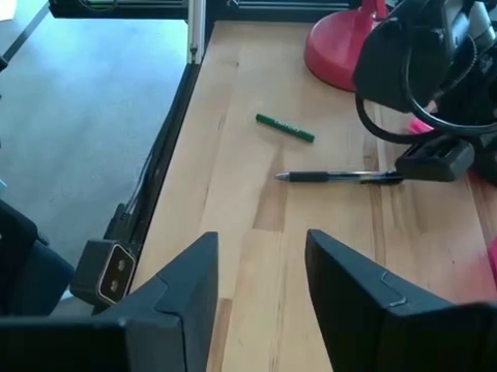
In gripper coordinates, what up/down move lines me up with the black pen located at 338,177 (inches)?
The gripper should go 2.1 inches down.
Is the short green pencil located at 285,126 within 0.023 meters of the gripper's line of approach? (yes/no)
No.
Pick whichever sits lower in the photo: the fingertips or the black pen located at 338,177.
The fingertips are lower in the photo.
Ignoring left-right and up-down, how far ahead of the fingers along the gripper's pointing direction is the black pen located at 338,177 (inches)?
Estimated 9.1 inches.
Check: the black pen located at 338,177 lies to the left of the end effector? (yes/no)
No.
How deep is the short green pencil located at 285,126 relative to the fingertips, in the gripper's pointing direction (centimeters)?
Roughly 29.0 centimeters ahead of the tips.
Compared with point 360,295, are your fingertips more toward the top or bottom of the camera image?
The fingertips are closer to the top edge than point 360,295.
